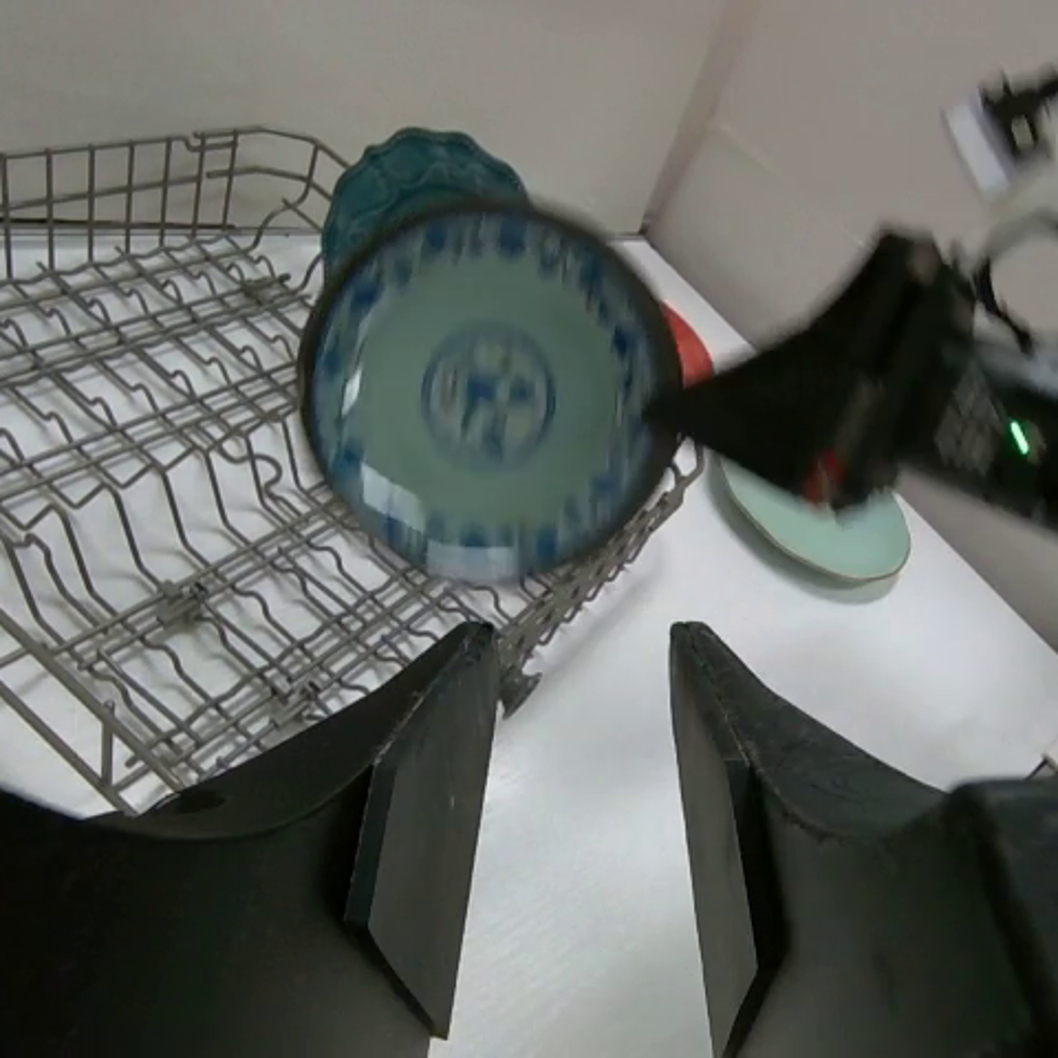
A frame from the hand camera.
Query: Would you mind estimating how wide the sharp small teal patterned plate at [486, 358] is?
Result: About 0.146 metres
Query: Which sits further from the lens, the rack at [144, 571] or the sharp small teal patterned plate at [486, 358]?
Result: The rack
